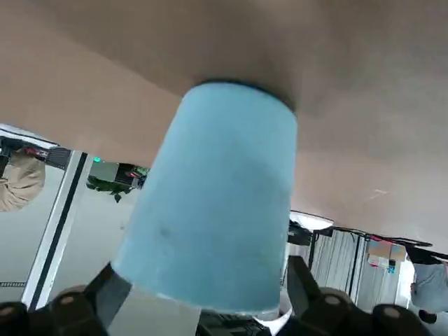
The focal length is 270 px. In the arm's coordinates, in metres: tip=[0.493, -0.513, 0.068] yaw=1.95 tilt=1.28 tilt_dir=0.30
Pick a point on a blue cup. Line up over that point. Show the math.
Blue cup: at (203, 246)
Where the gripper would land: (243, 131)
Offset right in the picture ~ -0.001 m
Offset up in the picture ~ 0.074 m (as if seen from straight overhead; perspective puts the point's pixel below the landing spot)
Picture right, in the arm's axes = (cos(yaw), sin(yaw)) = (cos(1.95), sin(1.95)) = (-0.370, 0.929)
Picture up, in the arm's axes = (-sin(yaw), cos(yaw)) = (-0.929, -0.370)
Move = offset right * picture right + offset up * picture up = -0.001 * (-0.370, 0.929) + 0.074 * (-0.929, -0.370) = (-0.068, -0.028) m
Target = tip + move = (0.493, -0.513) + (-0.068, -0.028) = (0.425, -0.541) m
Distance to move = sqrt((-0.068)**2 + (-0.028)**2) = 0.074 m
Lined up already (within 0.02 m)? 0.074 >= 0.02, so no
